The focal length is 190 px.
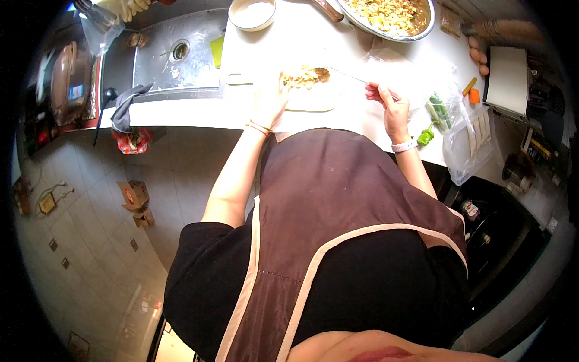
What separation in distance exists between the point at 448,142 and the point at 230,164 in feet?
2.03

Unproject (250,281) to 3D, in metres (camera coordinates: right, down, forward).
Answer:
(-0.043, 0.096, 0.153)

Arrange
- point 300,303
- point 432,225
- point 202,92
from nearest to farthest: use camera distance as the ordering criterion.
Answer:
point 300,303 → point 432,225 → point 202,92

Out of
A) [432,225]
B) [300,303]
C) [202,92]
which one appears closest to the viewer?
[300,303]

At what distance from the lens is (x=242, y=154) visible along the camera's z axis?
0.36 metres

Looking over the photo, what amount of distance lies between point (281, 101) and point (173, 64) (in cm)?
57.7

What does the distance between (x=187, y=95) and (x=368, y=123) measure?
1.674 ft

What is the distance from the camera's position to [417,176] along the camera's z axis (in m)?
0.32

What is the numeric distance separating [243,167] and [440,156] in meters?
0.61

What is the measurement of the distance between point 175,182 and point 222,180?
52.07 inches

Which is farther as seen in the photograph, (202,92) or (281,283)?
(202,92)

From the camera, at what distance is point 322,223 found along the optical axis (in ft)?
0.66

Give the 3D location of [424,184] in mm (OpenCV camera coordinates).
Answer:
(265, 10, 317)

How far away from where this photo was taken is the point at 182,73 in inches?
21.24

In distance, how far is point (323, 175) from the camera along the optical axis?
261mm

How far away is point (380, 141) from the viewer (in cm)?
47.0

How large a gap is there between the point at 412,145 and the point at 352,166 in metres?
0.16

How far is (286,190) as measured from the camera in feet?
0.80

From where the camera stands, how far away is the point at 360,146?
1.096 feet

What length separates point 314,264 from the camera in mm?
170

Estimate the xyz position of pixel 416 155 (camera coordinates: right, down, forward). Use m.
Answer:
(0.255, -0.050, 0.330)
